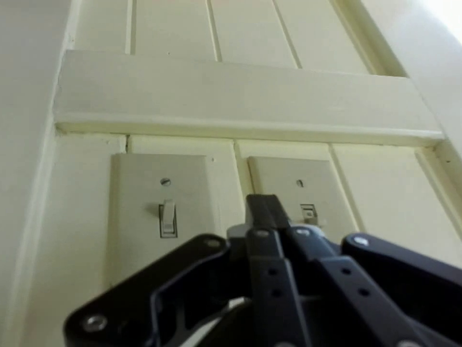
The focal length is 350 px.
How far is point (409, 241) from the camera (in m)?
0.244
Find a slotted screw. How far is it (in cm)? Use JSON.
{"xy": [165, 182], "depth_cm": 23.6}
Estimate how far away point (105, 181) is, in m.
0.231
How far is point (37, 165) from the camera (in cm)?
21.1
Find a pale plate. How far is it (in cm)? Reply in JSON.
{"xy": [188, 192], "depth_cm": 23.4}
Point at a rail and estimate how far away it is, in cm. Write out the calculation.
Location: (237, 99)
Endpoints: (58, 91), (425, 105)
Apparent span = √((425 − 58)² + (105 − 91)²) = 367 px
Real span ≈ 30.7 cm
Distance = focal length × real span / apparent span = 350 × 30.7 / 367 = 29.3 cm
